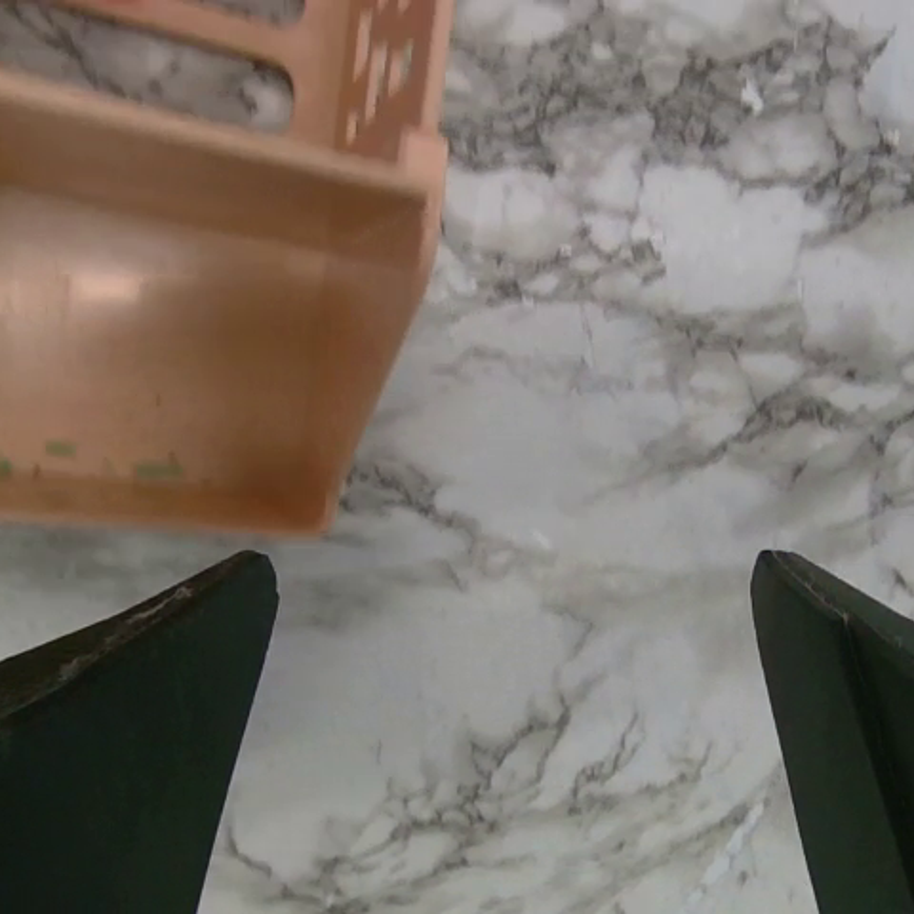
What is the depth gap between the gripper fingertips and the peach file organiser seen at [86, 324], along the approach direction only? Tell me briefly.
0.055 meters forward.
In which lateral direction, left or right, does the peach file organiser seen at [86, 324] sit relative to the gripper? Tell me briefly.
Left, I think.
